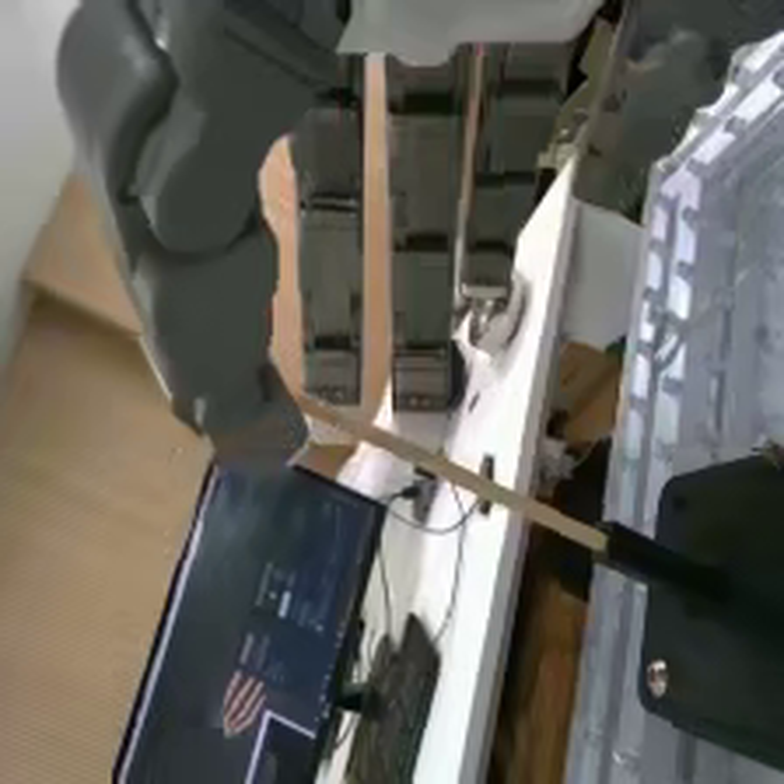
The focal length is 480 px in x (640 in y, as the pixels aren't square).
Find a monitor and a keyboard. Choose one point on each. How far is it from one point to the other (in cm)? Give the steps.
Monitor: pixel (253, 614), depth ≈ 82.4 cm
Keyboard: pixel (397, 708), depth ≈ 67.5 cm
Difference across the image ≈ 25.2 cm
Depth difference = 82.4 − 67.5 = 14.9 cm
Distance = √(difference across the image² + depth difference²) = √(25.2² + 14.9²) = 29.3 cm
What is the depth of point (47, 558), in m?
2.251
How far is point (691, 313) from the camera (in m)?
0.248
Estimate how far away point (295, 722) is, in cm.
79.6
